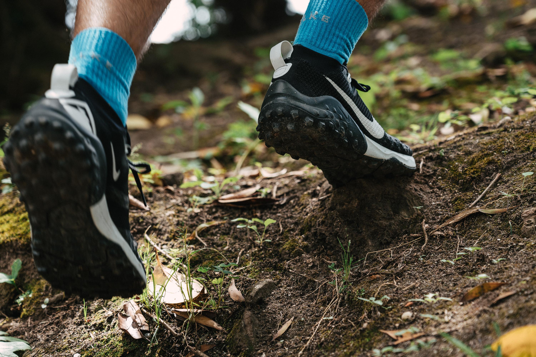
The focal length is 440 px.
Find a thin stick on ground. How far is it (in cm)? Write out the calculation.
Location: (162, 322)
Endpoints: (140, 308), (206, 355)
Apparent span = sqrt((206 - 140)^2 + (355 - 308)^2) = 81 px
Actual span: about 11.6 cm
Depth = focal length * actual span / apparent span = 440 * 11.6 / 81 = 63.0 cm
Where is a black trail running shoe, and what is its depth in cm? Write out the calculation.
Location: (326, 119)
Endpoints: (270, 59), (398, 175)
Apparent span = sqrt((398 - 270)^2 + (175 - 59)^2) = 173 px
Actual span: about 26.6 cm
Depth = focal length * actual span / apparent span = 440 * 26.6 / 173 = 67.7 cm
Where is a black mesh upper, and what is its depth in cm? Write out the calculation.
Location: (322, 87)
Endpoints: (290, 57), (411, 153)
Apparent span = sqrt((411 - 290)^2 + (153 - 57)^2) = 154 px
Actual span: about 24.2 cm
Depth = focal length * actual span / apparent span = 440 * 24.2 / 154 = 69.1 cm
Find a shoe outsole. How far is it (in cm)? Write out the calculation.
Location: (323, 142)
Endpoints: (260, 114), (410, 175)
Apparent span = sqrt((410 - 260)^2 + (175 - 114)^2) = 162 px
Actual span: about 24.2 cm
Depth = focal length * actual span / apparent span = 440 * 24.2 / 162 = 65.7 cm
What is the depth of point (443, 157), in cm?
81.8
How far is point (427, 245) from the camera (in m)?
0.663
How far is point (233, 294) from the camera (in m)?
0.673
